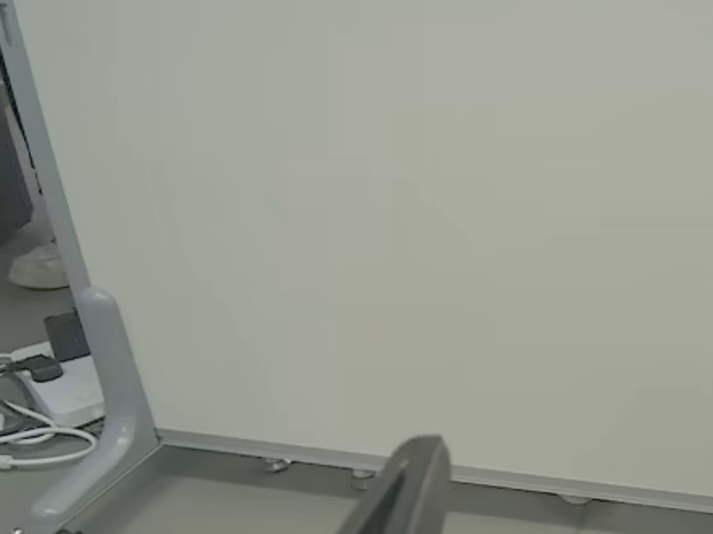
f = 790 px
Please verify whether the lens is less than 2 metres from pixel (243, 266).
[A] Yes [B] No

[A]

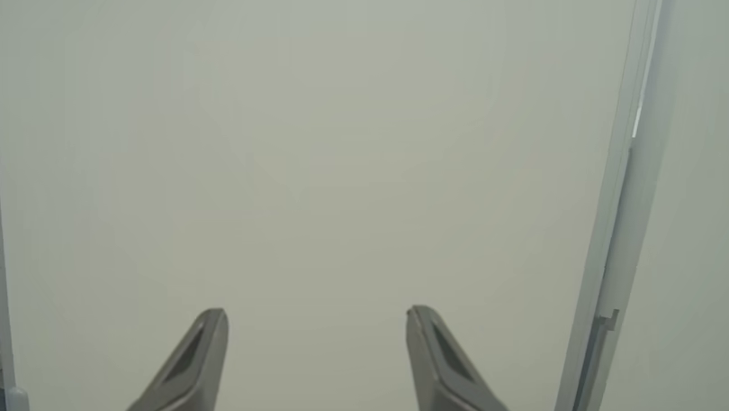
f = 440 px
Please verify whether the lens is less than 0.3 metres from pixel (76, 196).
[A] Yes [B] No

[B]

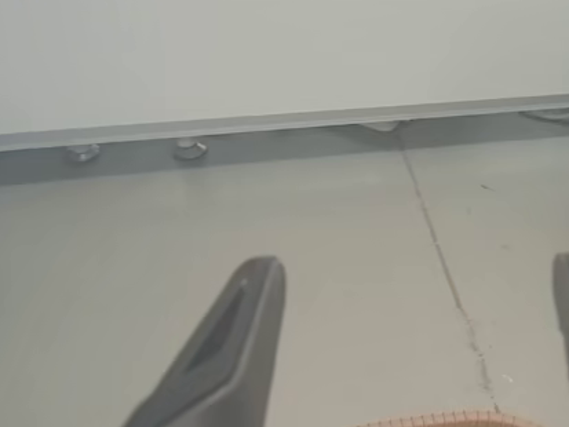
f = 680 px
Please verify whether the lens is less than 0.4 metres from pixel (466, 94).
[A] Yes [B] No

[B]

